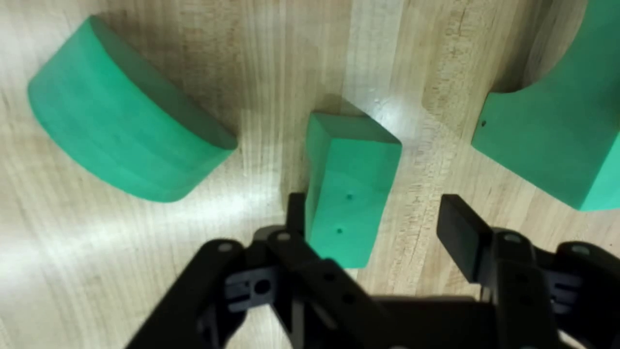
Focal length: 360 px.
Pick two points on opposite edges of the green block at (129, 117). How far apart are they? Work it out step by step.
Real size ≈ 4.9 cm
Opposite edges: (86, 168), (164, 78)
Size in pixels = √((164 − 86)² + (168 − 78)²) = 119 px
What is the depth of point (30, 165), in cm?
16.5
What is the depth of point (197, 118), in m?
0.155
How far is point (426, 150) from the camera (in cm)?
22.0
